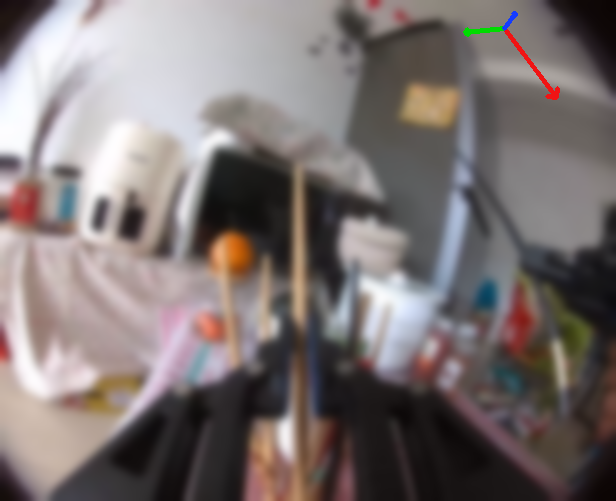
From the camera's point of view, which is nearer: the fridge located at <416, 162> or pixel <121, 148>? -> Should be pixel <121, 148>.
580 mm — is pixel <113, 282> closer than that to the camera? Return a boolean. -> True
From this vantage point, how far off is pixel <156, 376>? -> Estimated at 252 mm.
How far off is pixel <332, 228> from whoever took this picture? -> Looks like 699 mm.
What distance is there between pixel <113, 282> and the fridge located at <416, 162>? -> About 995 mm, straight-line.
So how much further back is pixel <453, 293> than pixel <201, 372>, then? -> That's about 403 mm.
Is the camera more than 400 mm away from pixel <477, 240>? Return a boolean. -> True
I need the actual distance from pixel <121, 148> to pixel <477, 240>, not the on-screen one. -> Around 1276 mm.
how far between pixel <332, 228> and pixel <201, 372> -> The distance is about 534 mm.
